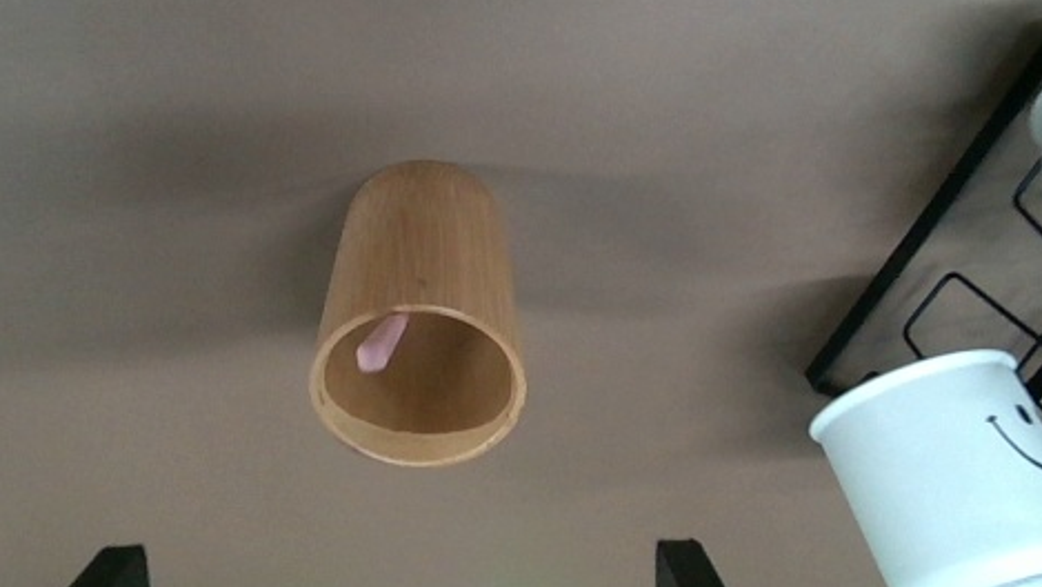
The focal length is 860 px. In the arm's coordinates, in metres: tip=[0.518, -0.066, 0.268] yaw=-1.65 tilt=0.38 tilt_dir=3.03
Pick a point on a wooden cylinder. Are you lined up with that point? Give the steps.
Wooden cylinder: at (421, 256)
Going straight down, the gripper lands at: (438, 88)
Error right in the image ≈ -0.006 m
Error up in the image ≈ -0.040 m
Image right, in the arm's axes = (cos(yaw), sin(yaw)) = (cos(-1.65), sin(-1.65)) = (-0.079, -0.997)
Image up, in the arm's axes = (-sin(yaw), cos(yaw)) = (0.997, -0.079)
Move = error right · image right + error up · image up = -0.006 · (-0.079, -0.997) + (-0.040) · (0.997, -0.079) = (-0.039, 0.009) m
Goal = tip + move = (0.518, -0.066) + (-0.039, 0.009) = (0.479, -0.057) m
Length of the move = √((-0.039)² + 0.009²) = 0.040 m
Lined up (within 0.02 m)? 0.040 ≥ 0.02, so no
